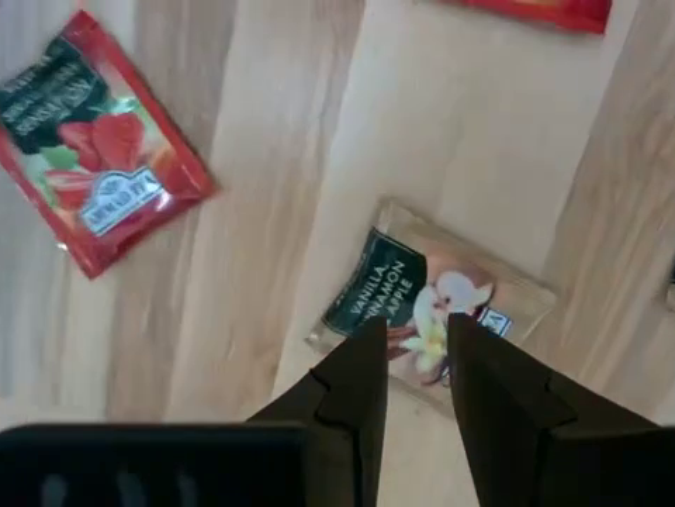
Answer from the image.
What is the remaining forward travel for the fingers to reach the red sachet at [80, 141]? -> about 2.9 inches
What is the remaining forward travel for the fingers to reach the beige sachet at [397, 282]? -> about 2.6 inches
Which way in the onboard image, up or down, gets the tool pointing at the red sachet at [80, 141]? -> up
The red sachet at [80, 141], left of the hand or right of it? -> left
